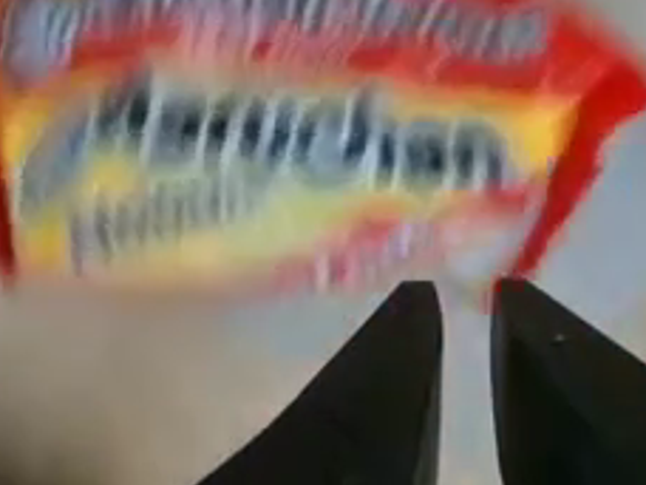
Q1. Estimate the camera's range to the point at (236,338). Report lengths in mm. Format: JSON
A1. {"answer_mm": 264}

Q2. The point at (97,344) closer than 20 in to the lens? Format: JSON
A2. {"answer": true}

